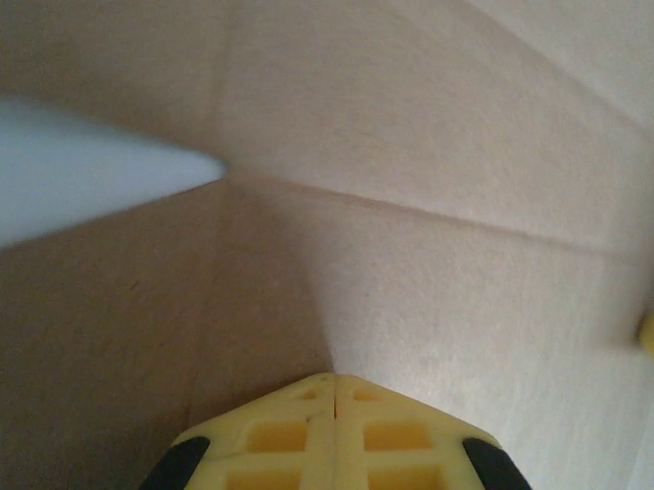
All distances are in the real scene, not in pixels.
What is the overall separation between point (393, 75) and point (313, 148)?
0.088 ft

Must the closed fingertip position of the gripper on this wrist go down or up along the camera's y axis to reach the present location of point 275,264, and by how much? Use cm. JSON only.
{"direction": "up", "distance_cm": 3.1}

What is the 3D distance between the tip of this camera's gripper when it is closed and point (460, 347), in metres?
0.050

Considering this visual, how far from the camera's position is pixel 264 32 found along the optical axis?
73mm

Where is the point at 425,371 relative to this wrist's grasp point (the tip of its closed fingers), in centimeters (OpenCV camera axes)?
(2.8, 0.2, 2.2)

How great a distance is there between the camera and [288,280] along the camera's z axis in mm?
86

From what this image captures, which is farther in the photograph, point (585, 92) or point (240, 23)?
point (585, 92)

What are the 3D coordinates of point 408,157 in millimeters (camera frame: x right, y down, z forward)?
(20, -22, 98)

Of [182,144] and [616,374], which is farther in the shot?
[616,374]

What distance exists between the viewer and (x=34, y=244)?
0.199 feet

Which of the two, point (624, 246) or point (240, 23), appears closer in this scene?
point (240, 23)

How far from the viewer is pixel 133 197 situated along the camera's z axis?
0.067 metres

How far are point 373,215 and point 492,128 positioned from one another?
47 mm

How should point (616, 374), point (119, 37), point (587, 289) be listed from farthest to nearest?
point (616, 374), point (587, 289), point (119, 37)

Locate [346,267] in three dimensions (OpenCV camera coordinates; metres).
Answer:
(0.005, 0.005, 0.094)

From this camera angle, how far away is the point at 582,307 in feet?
0.536

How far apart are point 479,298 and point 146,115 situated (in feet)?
0.338

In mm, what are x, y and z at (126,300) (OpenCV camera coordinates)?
(-35, 9, 71)

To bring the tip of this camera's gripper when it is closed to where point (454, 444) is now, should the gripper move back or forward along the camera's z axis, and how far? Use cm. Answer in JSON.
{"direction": "back", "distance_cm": 3.1}

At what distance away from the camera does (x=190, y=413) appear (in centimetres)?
8.2

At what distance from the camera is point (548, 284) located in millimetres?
145

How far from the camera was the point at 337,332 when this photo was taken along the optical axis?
3.76 inches

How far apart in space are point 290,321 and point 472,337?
0.217 feet

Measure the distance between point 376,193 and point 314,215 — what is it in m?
0.017

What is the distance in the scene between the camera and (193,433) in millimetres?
66

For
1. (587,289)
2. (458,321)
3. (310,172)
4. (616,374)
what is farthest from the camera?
(616,374)

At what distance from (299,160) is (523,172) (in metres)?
0.079
